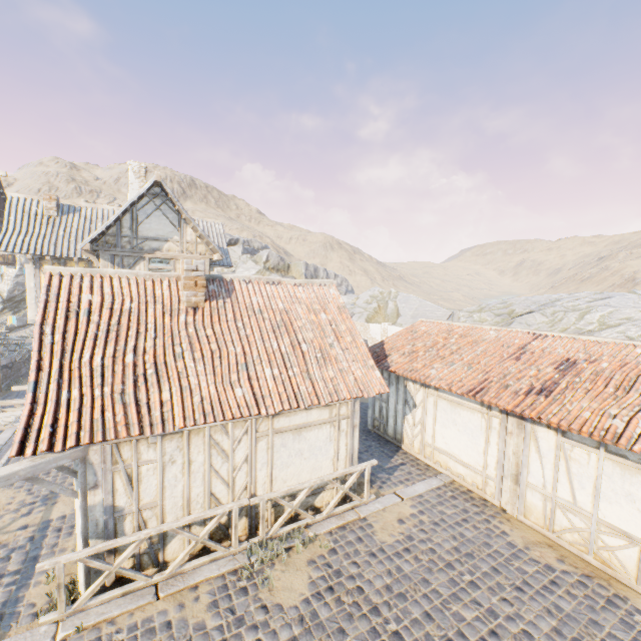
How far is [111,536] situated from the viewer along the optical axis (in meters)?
5.87

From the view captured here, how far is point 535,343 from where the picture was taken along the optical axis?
32.6ft

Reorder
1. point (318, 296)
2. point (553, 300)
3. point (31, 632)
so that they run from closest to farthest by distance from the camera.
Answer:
point (31, 632)
point (318, 296)
point (553, 300)

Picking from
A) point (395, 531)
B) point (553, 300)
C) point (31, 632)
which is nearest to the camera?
point (31, 632)

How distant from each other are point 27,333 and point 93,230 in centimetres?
4460

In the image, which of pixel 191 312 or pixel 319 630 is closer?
pixel 319 630

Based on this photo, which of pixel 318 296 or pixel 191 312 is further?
pixel 318 296

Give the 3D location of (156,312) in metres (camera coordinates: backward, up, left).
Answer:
(-7.71, 0.18, 3.94)

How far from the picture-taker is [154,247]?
1328 centimetres

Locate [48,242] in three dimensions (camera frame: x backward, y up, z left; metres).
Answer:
(-14.98, 3.63, 12.71)

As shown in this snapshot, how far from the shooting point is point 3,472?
15.4 feet

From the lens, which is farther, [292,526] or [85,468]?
[292,526]

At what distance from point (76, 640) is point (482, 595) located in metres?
7.04

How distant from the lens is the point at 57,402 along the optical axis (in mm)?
5684

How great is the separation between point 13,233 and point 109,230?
245 inches

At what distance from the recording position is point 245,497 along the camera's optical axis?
281 inches

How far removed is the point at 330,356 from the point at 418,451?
5.26 m

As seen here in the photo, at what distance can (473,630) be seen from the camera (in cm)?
544

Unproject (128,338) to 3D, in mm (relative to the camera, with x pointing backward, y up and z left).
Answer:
(-7012, -383, 4196)

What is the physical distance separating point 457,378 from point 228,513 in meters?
6.86

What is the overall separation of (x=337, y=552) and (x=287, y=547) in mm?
1086

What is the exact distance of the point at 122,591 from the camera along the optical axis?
575 cm

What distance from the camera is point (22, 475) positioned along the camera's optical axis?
15.8 feet
